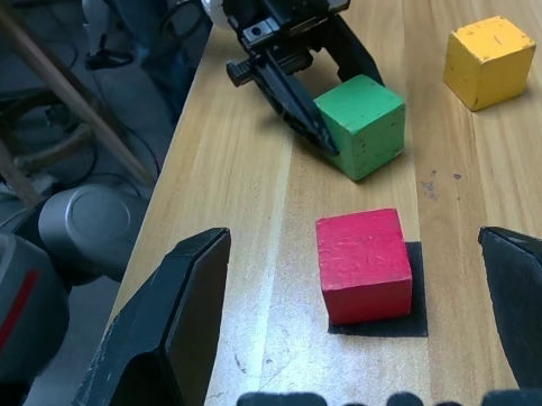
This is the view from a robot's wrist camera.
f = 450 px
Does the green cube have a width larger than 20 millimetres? yep
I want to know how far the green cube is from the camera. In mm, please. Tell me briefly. 244 millimetres, roughly.
